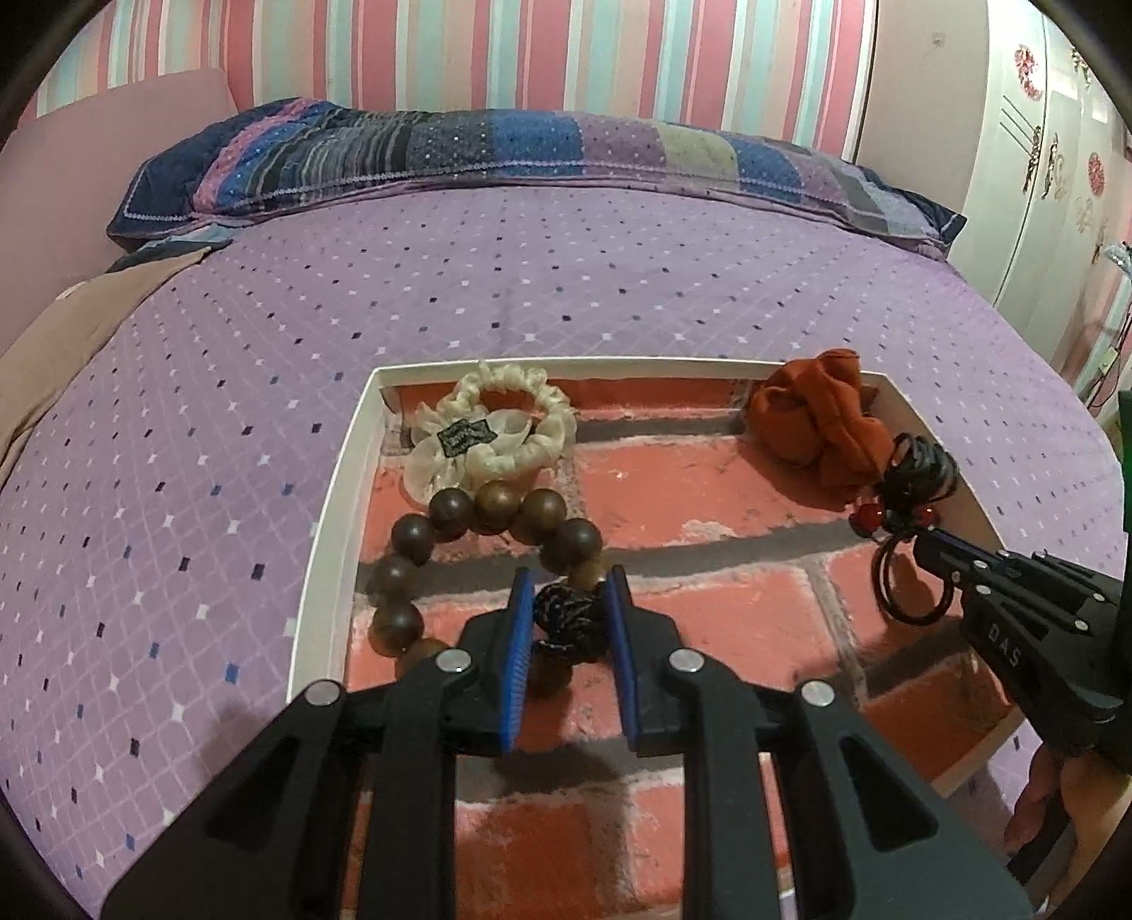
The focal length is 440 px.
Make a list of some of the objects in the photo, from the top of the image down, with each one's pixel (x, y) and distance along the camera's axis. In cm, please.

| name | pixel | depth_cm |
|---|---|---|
| orange scrunchie | [809, 412] | 19.8 |
| cream scrunchie | [515, 451] | 18.2 |
| brick-patterned tray | [760, 570] | 17.6 |

